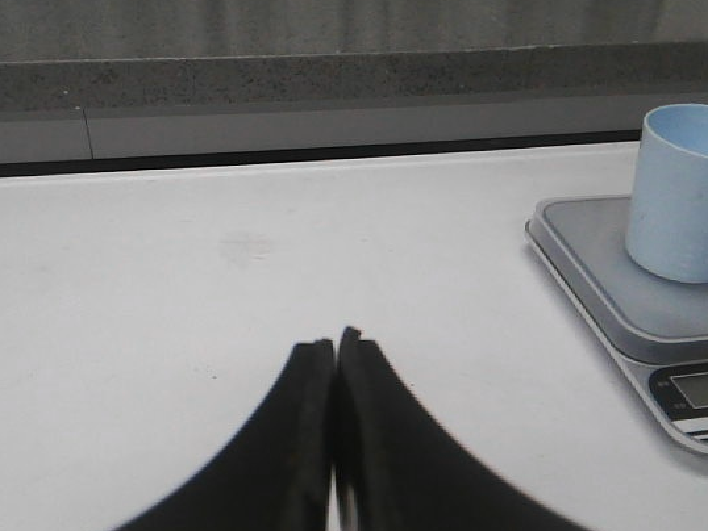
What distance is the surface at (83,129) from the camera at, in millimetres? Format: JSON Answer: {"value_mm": 525}
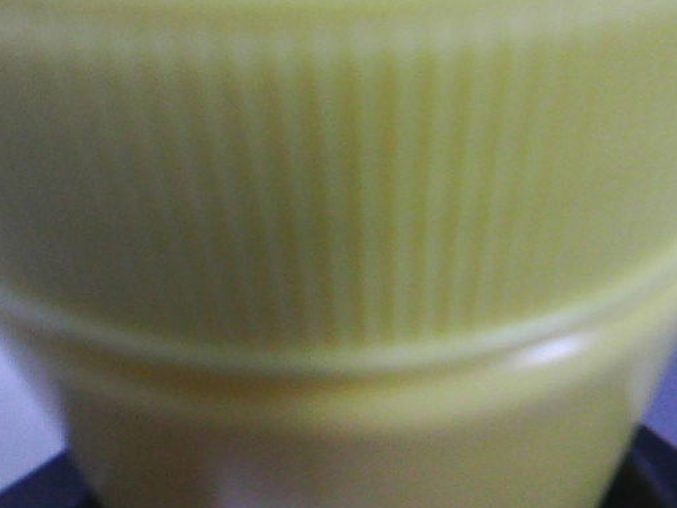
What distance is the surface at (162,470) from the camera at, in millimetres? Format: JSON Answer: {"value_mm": 76}
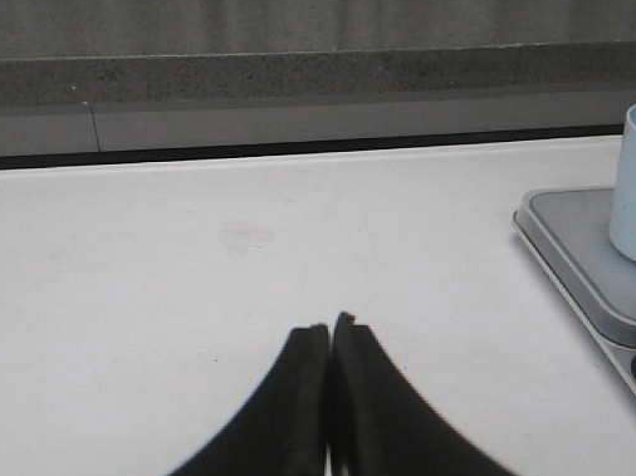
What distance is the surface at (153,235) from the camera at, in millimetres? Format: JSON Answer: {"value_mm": 459}
